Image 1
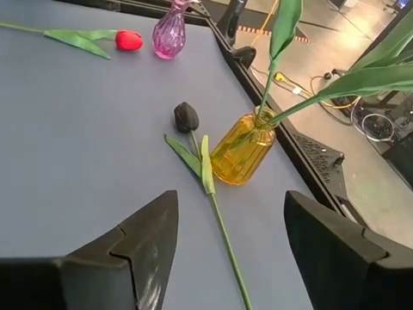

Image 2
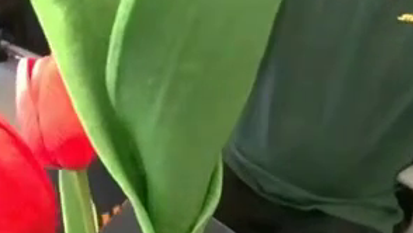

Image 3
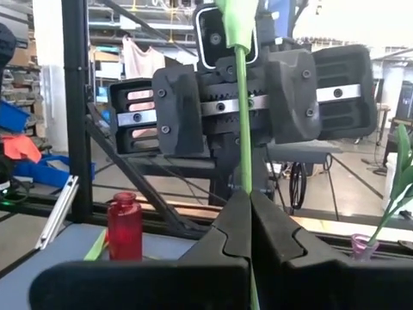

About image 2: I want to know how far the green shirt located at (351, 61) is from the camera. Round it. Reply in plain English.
The camera sees the green shirt located at (351, 61) at a depth of 87 centimeters.
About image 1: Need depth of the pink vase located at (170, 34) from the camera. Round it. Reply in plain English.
The camera sees the pink vase located at (170, 34) at a depth of 49 centimeters.
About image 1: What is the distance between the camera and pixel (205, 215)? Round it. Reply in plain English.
By my estimate, pixel (205, 215) is 35 centimeters from the camera.
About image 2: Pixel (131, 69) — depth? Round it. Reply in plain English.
The scene depth at pixel (131, 69) is 7 centimeters.
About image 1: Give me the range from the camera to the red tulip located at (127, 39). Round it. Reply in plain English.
The red tulip located at (127, 39) lies at roughly 48 centimeters from the camera.
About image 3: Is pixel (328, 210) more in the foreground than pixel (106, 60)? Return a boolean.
true
